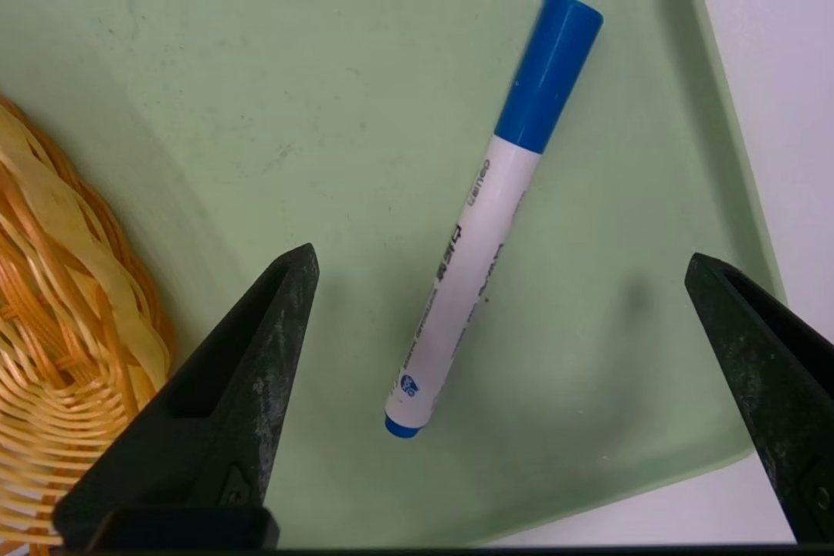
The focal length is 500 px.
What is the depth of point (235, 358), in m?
0.087
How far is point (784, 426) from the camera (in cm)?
8.7
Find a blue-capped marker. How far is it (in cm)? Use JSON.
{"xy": [570, 22], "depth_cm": 12.5}
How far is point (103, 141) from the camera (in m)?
0.155
